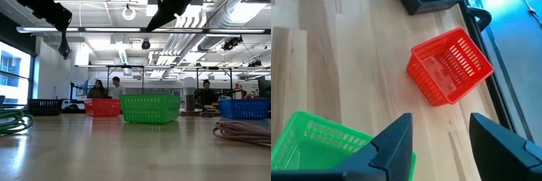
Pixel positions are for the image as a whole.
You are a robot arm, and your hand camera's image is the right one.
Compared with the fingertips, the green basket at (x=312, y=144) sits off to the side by 0.15 m to the left.
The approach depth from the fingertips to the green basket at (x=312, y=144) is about 0.13 m.
